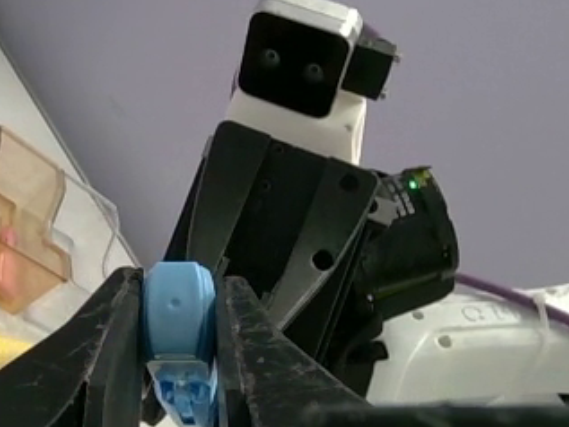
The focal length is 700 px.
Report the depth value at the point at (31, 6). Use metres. 0.945 metres.
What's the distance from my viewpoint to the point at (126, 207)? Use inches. 36.2 inches.
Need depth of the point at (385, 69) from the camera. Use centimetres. 28.1 centimetres.
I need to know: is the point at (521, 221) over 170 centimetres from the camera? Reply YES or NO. NO.
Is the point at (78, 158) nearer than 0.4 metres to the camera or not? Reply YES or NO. NO.
